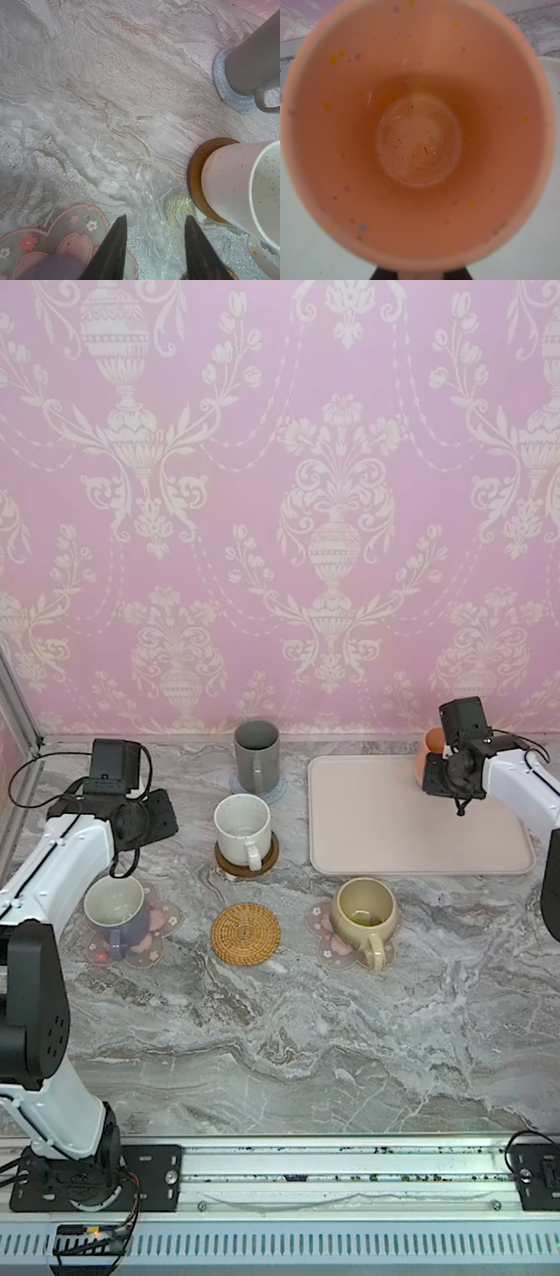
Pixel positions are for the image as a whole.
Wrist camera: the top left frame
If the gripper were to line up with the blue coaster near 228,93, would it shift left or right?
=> right
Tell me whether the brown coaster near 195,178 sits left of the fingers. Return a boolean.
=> false
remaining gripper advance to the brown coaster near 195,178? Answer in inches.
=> 4.5
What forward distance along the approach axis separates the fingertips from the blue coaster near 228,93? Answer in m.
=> 0.200
